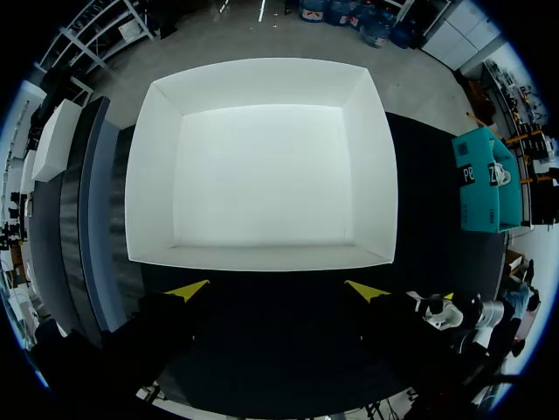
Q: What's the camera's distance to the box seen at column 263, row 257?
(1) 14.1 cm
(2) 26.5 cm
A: 2
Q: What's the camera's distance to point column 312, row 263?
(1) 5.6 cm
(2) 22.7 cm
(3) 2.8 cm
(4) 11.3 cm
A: 2
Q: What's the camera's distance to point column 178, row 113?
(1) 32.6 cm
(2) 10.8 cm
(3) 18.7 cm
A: 1
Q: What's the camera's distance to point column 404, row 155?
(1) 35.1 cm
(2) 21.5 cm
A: 1
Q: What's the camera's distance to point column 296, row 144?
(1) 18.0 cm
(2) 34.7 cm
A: 2
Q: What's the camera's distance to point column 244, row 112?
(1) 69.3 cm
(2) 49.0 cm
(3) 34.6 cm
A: 3
